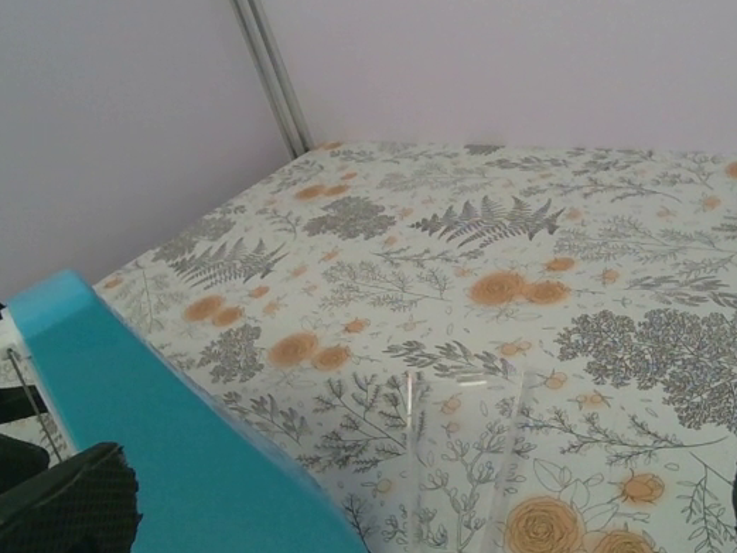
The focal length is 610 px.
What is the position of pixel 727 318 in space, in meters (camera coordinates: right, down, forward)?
(0.236, 0.028, 0.376)

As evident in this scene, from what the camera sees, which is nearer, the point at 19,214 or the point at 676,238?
the point at 676,238

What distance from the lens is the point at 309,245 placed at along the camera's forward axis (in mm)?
654

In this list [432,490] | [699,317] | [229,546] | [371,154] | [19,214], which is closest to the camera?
[229,546]

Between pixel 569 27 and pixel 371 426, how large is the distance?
1.460 ft

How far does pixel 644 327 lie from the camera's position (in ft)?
1.29

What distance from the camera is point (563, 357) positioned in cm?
39.7

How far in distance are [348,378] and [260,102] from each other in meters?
0.60

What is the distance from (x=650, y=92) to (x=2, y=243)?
715 mm

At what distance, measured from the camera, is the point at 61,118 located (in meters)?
0.74

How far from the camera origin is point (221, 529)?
23.9 centimetres

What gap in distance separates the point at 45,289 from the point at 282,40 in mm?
739

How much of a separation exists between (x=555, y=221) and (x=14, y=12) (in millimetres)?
616

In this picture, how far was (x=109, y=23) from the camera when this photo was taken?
75.4 centimetres

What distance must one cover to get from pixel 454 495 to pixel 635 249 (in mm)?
258

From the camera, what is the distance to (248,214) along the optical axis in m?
0.78

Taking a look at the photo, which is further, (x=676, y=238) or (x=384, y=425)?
(x=676, y=238)

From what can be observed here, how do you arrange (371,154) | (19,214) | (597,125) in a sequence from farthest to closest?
(371,154), (19,214), (597,125)

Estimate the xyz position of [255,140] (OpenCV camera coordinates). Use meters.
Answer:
(-0.166, -0.203, 0.924)

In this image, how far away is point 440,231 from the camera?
595 millimetres

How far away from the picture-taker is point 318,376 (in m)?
0.46

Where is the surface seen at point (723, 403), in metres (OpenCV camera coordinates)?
(0.201, 0.072, 0.325)
